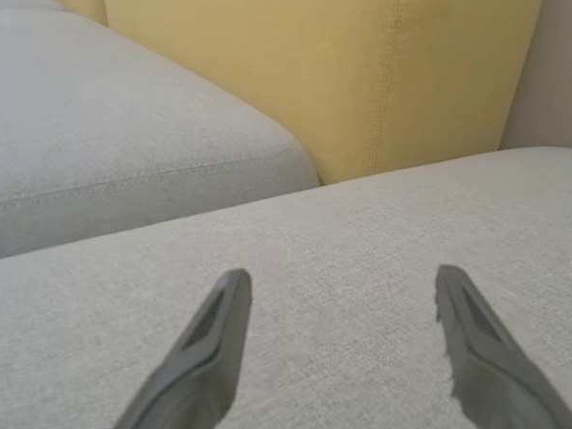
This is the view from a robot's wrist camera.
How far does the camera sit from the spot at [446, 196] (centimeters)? about 37.6 cm
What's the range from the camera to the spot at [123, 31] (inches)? about 50.1 in
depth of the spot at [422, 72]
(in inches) about 22.2 in
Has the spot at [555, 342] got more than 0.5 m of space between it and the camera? no
